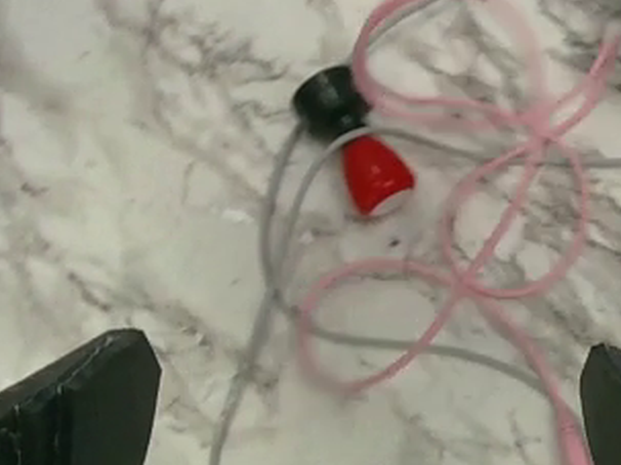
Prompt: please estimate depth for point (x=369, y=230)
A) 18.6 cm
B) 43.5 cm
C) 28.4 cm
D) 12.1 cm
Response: B) 43.5 cm

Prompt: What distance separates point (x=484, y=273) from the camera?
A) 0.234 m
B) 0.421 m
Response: B) 0.421 m

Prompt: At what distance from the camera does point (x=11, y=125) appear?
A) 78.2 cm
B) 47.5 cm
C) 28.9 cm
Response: B) 47.5 cm

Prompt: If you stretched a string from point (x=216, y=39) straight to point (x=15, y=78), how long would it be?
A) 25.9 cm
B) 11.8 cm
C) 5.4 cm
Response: B) 11.8 cm

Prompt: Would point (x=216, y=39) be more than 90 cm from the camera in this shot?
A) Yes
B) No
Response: B) No

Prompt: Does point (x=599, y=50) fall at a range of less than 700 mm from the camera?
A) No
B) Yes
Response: B) Yes

